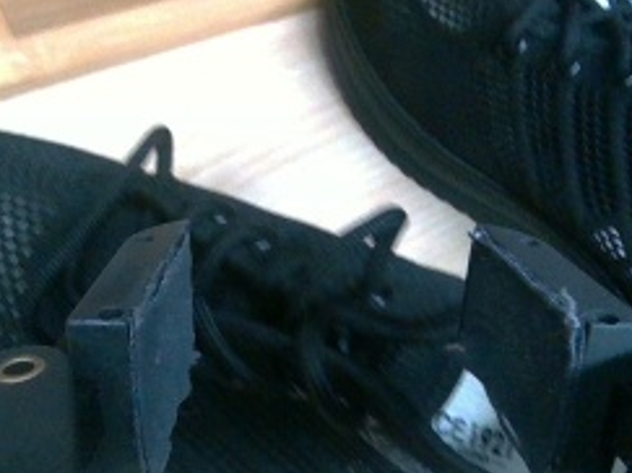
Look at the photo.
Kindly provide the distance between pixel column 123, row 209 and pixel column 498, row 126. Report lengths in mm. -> 142
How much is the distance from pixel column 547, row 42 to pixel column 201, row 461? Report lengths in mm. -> 179
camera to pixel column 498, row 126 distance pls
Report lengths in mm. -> 218
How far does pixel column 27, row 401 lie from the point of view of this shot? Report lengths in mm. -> 62
